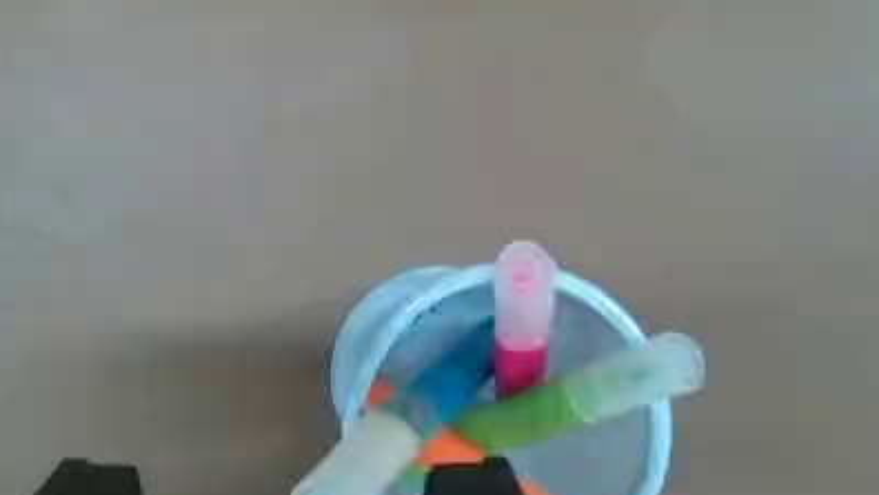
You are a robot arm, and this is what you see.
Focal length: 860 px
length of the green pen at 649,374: 73 mm
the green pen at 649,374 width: 14 mm
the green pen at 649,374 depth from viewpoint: 220 mm
